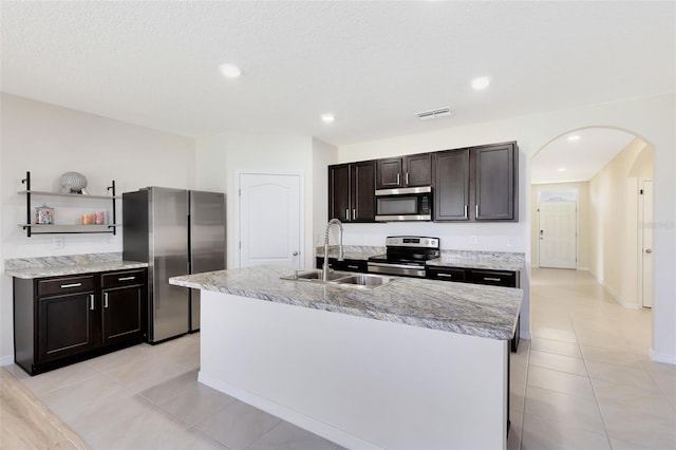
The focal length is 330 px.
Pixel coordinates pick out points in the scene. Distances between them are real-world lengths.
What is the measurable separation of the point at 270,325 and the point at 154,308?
2043mm

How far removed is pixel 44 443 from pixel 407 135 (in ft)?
14.8

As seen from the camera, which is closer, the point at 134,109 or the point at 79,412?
the point at 79,412

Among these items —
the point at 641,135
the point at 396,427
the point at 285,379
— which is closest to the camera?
the point at 396,427

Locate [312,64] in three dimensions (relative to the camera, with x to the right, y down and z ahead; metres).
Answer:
(-0.20, -1.24, 2.52)

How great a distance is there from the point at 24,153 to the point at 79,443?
277 cm

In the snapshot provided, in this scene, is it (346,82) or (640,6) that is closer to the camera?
(640,6)

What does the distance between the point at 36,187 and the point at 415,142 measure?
4.30 meters

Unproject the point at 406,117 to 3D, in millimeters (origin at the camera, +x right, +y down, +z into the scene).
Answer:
(784, -1234, 3746)

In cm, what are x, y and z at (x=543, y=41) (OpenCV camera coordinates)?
(137, -122, 217)

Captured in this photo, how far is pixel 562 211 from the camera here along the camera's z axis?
9.13m

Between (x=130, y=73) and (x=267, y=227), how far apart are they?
2314mm

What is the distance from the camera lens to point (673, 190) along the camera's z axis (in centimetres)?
305

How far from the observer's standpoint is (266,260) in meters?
4.43

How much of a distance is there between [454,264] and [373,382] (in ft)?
6.71

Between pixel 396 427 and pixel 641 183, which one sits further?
pixel 641 183

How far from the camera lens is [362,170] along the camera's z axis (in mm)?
4535

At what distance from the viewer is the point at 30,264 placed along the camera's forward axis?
10.4 feet

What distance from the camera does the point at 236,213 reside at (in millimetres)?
4312

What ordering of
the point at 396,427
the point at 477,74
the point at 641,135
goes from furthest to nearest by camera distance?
1. the point at 641,135
2. the point at 477,74
3. the point at 396,427

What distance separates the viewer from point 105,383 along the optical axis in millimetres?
2682

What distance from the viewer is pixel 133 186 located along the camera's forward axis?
13.1 feet

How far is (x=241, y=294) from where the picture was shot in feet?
6.89
